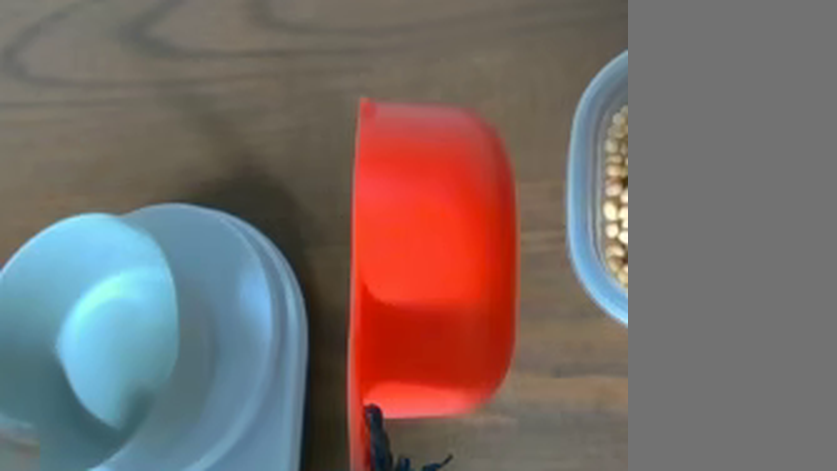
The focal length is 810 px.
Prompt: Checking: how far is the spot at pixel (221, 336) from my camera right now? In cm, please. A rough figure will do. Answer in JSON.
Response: {"estimate_cm": 38}

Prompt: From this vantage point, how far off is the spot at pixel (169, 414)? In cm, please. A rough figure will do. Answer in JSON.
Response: {"estimate_cm": 34}

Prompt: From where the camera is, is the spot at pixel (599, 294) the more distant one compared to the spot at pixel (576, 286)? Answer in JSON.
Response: {"estimate": false}

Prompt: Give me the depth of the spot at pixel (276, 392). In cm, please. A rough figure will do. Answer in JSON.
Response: {"estimate_cm": 38}

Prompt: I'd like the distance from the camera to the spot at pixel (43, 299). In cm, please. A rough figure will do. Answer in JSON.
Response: {"estimate_cm": 41}

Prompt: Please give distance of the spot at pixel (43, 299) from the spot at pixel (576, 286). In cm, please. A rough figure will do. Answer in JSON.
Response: {"estimate_cm": 26}

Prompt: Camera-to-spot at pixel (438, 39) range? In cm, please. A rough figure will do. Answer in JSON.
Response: {"estimate_cm": 43}

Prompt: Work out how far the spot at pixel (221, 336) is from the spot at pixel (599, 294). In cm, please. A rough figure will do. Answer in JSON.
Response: {"estimate_cm": 18}

